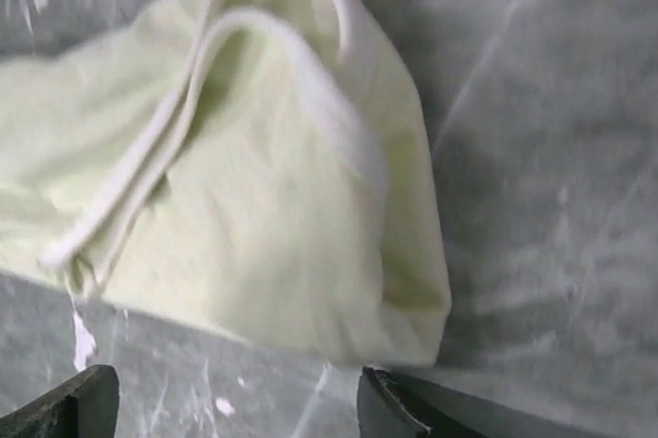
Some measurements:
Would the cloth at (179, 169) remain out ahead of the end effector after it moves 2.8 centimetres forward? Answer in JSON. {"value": true}
